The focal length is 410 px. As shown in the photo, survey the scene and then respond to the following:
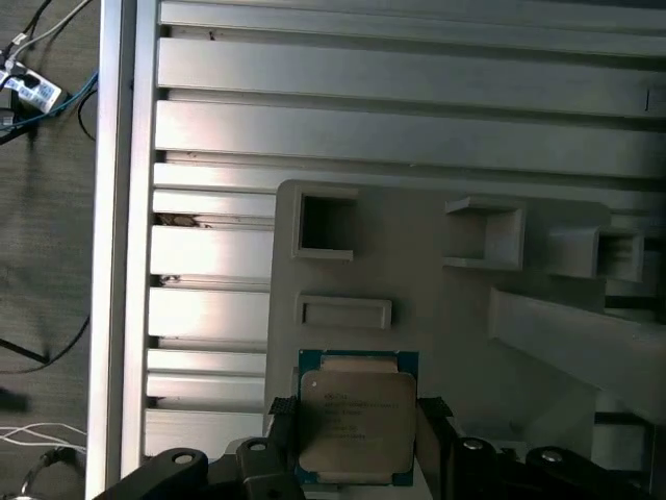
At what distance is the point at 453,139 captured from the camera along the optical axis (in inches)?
10.44

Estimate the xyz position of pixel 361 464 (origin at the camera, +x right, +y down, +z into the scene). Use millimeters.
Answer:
(10, 74, 146)

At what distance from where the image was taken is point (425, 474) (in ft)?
0.418

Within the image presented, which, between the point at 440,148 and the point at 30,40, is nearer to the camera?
the point at 440,148

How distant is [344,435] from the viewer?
145 mm

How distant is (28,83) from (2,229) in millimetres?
374

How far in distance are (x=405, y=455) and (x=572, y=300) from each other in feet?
0.597

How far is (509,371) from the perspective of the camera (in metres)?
0.265

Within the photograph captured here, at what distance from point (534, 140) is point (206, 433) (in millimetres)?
287

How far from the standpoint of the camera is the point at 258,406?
26.7 centimetres

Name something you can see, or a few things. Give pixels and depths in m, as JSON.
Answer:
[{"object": "grey fixture plate", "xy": [457, 333], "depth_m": 0.263}, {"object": "cpu", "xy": [358, 401], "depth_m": 0.145}, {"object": "slatted aluminium table", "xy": [417, 136], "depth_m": 0.264}]

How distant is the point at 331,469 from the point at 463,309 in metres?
0.150

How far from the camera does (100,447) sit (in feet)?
0.859

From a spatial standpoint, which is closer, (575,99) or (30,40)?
(575,99)

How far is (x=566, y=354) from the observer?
17.9cm

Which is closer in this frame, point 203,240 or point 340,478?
point 340,478

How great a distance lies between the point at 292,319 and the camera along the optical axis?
0.258 metres

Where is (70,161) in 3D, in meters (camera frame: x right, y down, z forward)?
(-0.674, -0.239, 1.046)
